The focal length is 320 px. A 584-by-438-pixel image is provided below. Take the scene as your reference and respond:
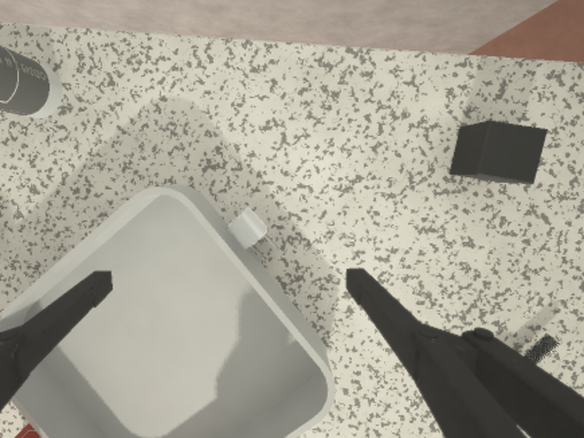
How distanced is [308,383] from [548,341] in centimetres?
17.1

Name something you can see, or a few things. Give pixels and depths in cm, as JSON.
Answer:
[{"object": "plug", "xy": [249, 230], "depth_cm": 22.9}, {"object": "block", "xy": [498, 152], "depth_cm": 22.0}, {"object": "tray", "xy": [171, 354], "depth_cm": 26.3}]

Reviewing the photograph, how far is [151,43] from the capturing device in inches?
8.92

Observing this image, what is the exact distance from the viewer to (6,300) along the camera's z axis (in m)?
0.251

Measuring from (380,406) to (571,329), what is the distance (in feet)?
0.492

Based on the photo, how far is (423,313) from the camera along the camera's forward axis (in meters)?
0.271

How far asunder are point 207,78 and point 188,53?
0.024 m

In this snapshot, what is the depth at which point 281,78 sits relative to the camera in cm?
23.7

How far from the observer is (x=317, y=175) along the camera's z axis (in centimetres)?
25.0

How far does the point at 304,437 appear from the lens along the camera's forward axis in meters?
0.283

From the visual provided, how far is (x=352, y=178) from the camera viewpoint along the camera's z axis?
9.92 inches

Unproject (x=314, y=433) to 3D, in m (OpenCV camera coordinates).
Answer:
(0.015, 0.173, 0.283)

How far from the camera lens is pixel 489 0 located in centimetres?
64.9

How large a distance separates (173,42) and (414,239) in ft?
0.777

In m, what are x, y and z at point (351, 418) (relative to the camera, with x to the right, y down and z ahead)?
(0.044, 0.158, 0.282)
